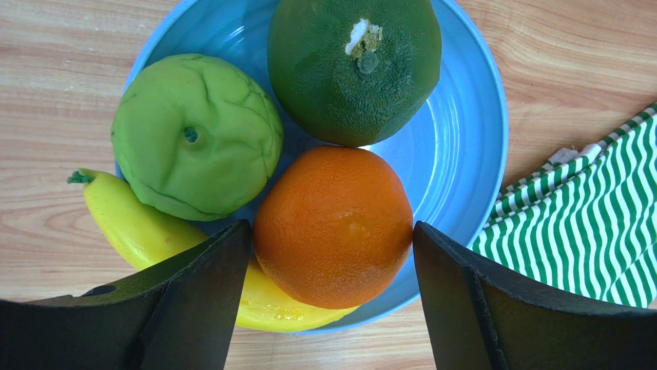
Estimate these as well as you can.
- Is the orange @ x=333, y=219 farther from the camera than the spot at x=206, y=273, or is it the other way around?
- I'd go with the orange @ x=333, y=219.
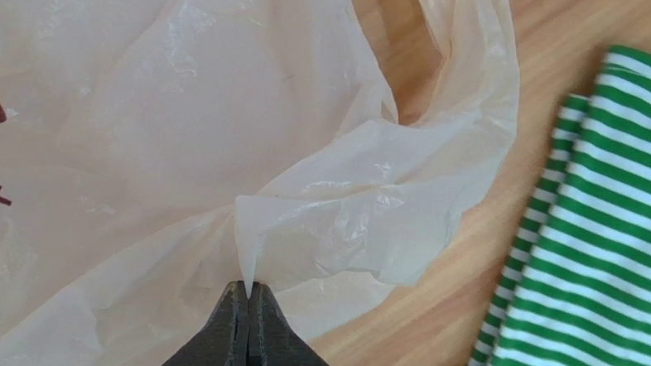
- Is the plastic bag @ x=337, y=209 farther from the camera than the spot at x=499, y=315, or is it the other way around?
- I'd go with the spot at x=499, y=315.
